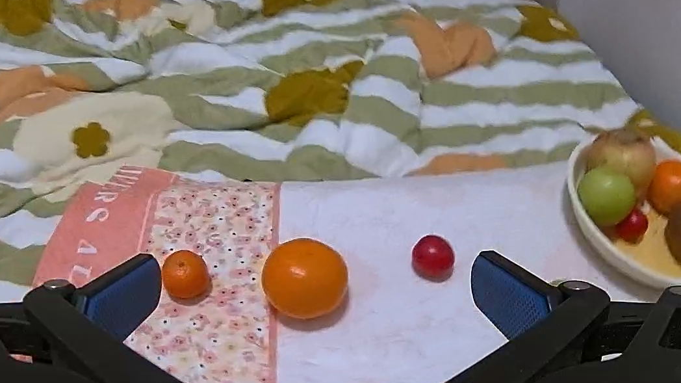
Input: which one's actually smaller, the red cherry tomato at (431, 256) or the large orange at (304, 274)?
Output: the red cherry tomato
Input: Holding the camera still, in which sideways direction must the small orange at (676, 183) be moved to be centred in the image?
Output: left
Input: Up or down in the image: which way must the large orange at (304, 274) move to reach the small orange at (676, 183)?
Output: up
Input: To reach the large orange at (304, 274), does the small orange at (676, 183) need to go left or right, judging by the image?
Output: left
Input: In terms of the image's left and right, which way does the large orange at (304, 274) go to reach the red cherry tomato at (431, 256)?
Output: right
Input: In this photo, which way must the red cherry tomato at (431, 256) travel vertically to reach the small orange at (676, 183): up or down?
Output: up
